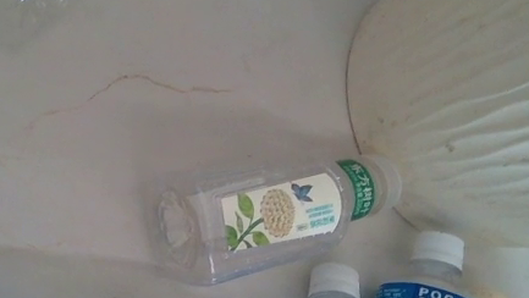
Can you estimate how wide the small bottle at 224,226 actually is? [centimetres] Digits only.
5.1
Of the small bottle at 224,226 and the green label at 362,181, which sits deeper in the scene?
green label
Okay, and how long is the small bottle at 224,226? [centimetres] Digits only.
14.3
